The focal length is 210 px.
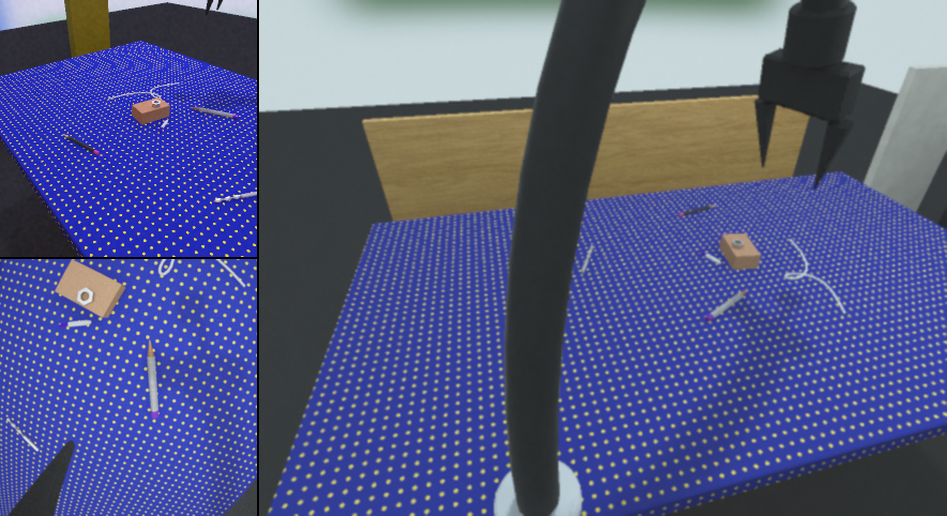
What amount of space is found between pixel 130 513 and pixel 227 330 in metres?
0.412

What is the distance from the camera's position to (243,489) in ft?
1.177

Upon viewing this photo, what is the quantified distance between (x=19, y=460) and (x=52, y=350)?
0.265 m

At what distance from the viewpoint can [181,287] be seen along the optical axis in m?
0.264

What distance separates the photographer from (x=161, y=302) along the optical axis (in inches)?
10.82

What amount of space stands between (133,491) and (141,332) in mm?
300

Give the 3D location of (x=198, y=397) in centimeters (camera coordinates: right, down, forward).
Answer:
(10.6, 1.6, 31.1)

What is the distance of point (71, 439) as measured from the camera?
1.218 feet

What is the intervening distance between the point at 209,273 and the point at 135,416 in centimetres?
24.1

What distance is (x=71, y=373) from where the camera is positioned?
0.329 metres

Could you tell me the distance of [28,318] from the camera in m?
0.310

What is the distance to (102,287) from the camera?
9.84 inches

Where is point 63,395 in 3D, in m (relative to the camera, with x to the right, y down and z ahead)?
(-0.107, 0.012, 0.344)

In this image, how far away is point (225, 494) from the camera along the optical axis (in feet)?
1.209

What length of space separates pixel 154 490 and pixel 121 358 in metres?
0.260

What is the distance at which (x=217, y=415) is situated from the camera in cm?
31.6

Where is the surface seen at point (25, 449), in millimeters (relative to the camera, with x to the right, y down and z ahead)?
(-217, 127, 401)
